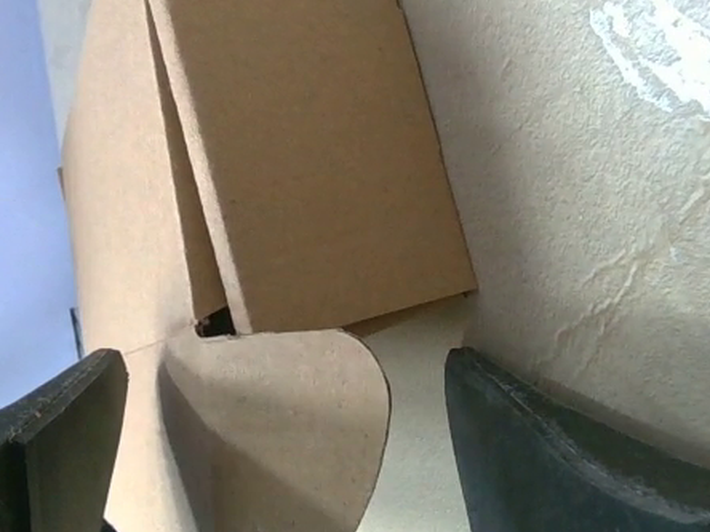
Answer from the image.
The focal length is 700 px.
the point at (480,531) range from camera ... 0.125 metres
the point at (175,206) z distance from camera ... 0.139 metres
measured depth of the point at (587,280) ... 0.119 metres
viewer distance to the point at (287,328) ... 0.116 metres
3D distance between the point at (480,531) and the point at (499,171) ... 0.066 metres
farther of the point at (176,90) and the point at (51,286) ... The point at (51,286)
